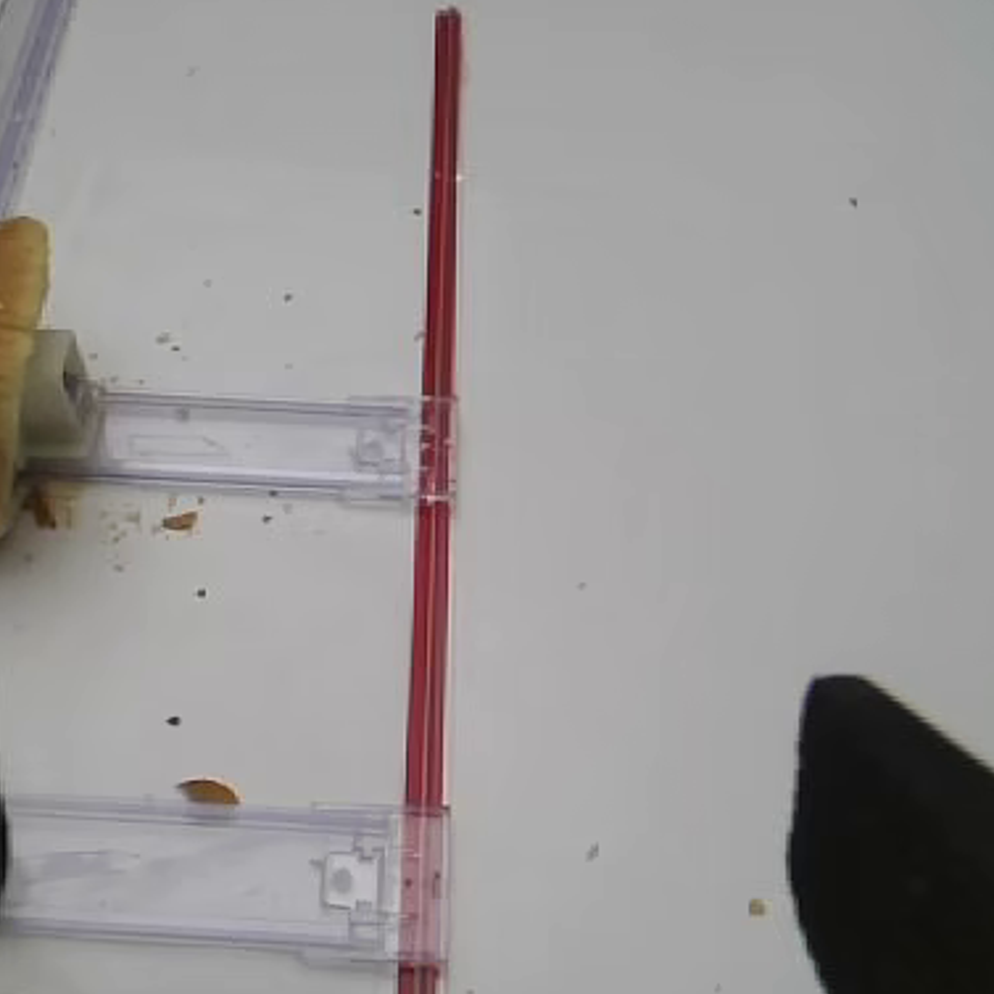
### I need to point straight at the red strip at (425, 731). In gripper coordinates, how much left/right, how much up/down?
Right by 9mm / down by 138mm.

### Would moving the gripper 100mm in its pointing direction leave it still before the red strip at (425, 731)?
Yes.

